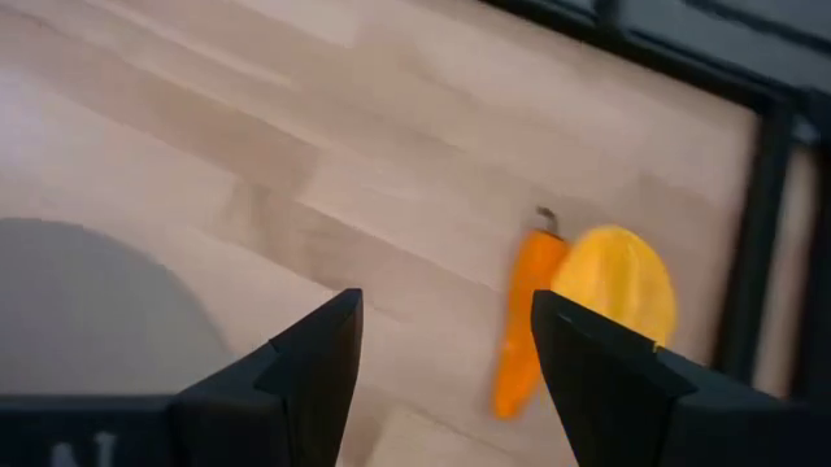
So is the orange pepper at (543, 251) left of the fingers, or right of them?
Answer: right
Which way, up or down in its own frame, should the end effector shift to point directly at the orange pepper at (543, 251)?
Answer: down
